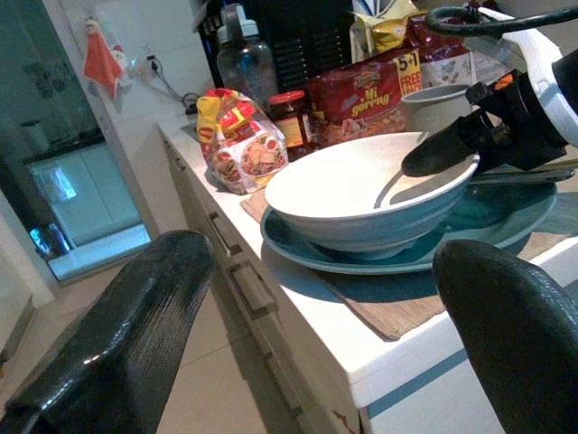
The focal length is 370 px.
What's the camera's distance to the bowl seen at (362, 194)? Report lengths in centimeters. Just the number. 32.9
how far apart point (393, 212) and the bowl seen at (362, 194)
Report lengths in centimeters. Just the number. 11.1
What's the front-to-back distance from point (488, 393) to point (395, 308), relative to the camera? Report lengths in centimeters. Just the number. 14.8
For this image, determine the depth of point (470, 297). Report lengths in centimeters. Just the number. 8.5
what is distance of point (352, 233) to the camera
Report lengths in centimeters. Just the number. 23.7
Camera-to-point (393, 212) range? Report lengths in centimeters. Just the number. 21.9
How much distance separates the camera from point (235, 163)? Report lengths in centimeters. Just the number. 47.9
